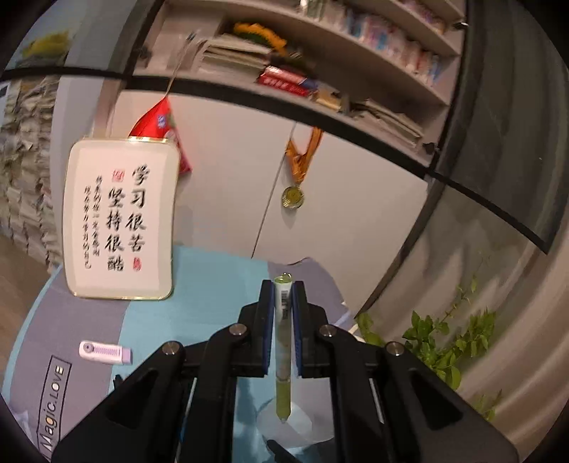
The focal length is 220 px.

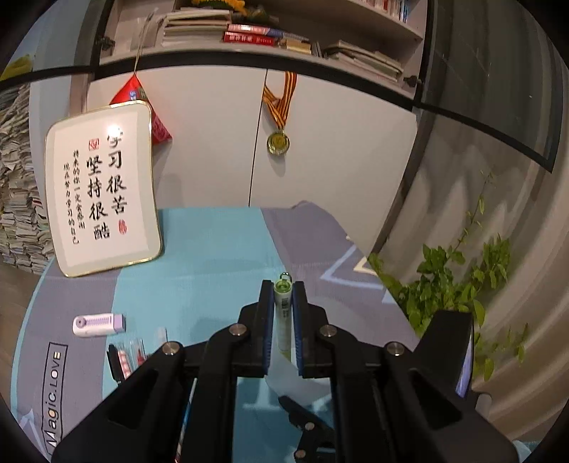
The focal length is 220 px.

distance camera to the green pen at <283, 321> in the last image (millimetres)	114
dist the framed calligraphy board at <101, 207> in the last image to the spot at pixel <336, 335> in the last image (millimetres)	323
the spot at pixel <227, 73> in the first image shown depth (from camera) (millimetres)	463
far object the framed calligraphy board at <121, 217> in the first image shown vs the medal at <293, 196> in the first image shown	medal
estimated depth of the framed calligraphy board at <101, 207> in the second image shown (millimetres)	223
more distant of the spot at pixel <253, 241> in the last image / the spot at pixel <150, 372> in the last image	spot at pixel <253, 241> in the last image
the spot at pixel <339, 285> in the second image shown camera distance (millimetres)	311
